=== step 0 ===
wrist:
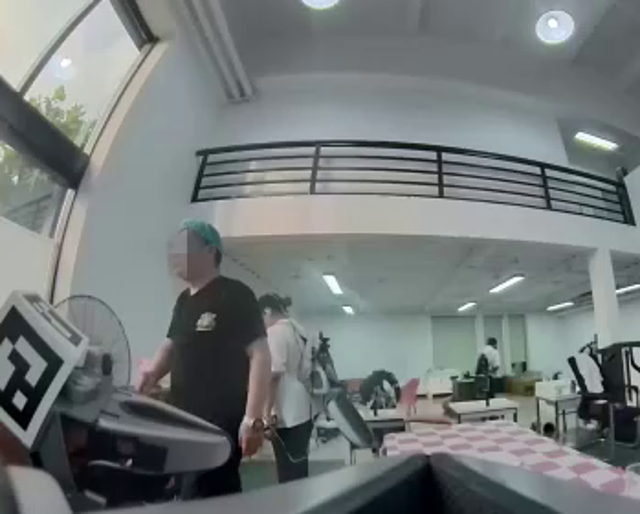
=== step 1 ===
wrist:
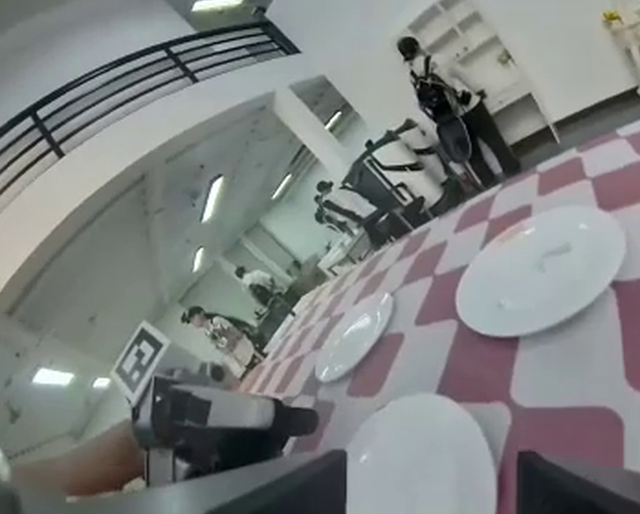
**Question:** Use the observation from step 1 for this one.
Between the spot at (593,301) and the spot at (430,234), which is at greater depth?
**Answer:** The spot at (430,234).

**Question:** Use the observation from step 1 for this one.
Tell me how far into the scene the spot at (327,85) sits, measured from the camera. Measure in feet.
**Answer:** 14.4 feet.

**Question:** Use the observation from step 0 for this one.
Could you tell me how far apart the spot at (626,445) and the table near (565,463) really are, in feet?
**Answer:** 7.8 feet.

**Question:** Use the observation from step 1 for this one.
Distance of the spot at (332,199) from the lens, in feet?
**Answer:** 8.2 feet.

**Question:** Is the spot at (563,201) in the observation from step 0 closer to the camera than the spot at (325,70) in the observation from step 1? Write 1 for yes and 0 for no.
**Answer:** 1

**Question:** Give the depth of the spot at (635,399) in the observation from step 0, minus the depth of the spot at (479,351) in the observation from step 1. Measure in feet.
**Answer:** 3.3 feet.

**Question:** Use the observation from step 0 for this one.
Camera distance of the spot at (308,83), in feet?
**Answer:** 13.4 feet.

